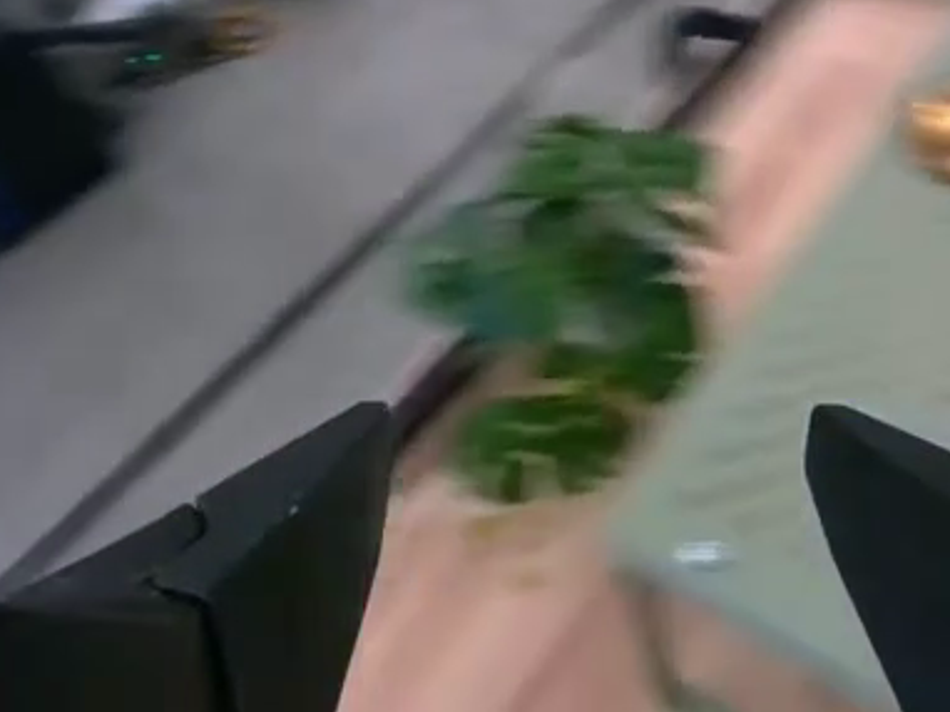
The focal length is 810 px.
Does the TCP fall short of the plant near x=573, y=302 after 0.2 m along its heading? Yes
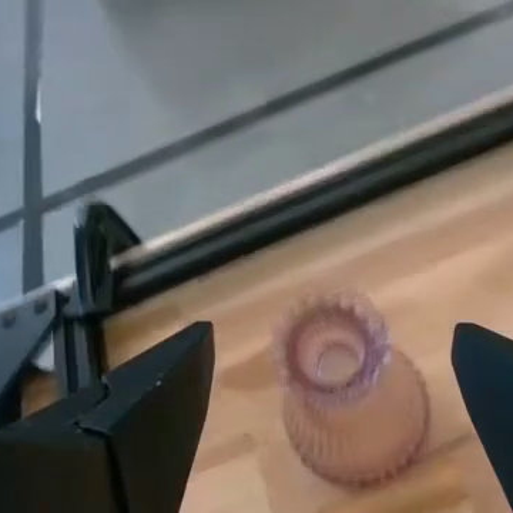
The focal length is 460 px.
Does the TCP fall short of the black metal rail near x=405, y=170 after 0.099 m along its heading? Yes
